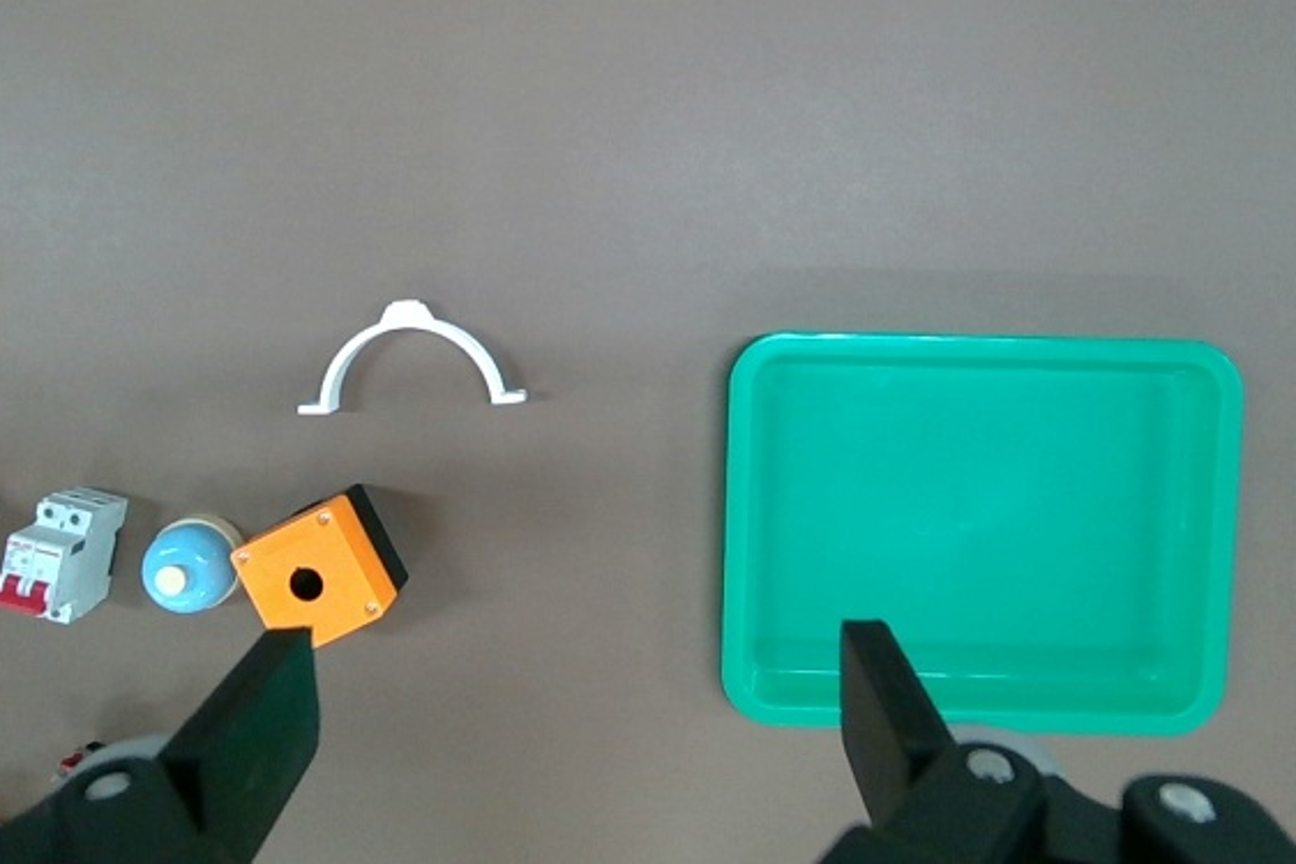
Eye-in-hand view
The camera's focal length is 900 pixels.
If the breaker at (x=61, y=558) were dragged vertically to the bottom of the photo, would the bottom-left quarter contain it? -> yes
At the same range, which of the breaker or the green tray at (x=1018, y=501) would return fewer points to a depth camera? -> the breaker
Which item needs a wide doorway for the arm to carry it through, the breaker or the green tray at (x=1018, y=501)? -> the green tray
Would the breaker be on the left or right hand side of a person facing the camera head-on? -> right
